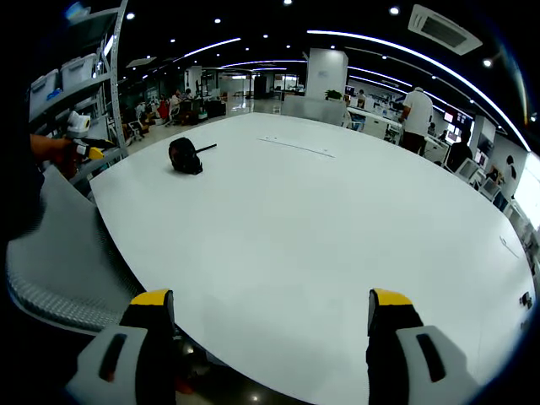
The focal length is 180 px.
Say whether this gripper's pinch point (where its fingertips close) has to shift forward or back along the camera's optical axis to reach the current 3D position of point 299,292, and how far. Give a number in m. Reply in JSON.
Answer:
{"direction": "forward", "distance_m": 0.074}

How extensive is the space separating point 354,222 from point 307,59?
654.2 centimetres

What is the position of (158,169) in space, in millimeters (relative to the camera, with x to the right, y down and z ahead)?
(-338, -120, 448)

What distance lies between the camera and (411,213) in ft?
1.103

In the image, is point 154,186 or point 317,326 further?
point 154,186

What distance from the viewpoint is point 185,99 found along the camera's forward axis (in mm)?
4020

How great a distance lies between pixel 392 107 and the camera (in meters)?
4.212

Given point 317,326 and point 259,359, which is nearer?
point 259,359

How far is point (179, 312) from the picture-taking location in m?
0.164

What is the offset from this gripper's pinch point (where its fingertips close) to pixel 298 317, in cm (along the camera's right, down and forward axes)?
(2.6, 6.1, 4.8)

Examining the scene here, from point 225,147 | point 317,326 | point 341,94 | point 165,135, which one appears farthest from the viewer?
point 165,135

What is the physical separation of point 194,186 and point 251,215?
0.539ft

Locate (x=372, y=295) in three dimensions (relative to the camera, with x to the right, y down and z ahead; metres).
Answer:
(0.056, 0.048, 0.079)

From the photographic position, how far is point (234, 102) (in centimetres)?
528.5

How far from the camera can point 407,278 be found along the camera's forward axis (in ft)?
0.668

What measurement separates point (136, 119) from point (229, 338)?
5.754 metres

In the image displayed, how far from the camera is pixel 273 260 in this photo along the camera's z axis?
23.7cm

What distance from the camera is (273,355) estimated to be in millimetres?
137

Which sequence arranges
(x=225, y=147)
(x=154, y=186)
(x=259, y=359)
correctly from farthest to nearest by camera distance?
(x=225, y=147) > (x=154, y=186) > (x=259, y=359)

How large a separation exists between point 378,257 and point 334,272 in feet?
0.284

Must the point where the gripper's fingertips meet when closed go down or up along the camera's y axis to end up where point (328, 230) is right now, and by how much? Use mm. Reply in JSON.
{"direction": "up", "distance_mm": 26}

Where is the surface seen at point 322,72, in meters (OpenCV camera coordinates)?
(1.655, -4.425, 4.340)

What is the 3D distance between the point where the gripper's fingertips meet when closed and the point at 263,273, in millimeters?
98

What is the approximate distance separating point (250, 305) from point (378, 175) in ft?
1.678

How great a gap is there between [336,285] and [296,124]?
919mm

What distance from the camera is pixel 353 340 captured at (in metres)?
0.146

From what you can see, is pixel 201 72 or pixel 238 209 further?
pixel 201 72
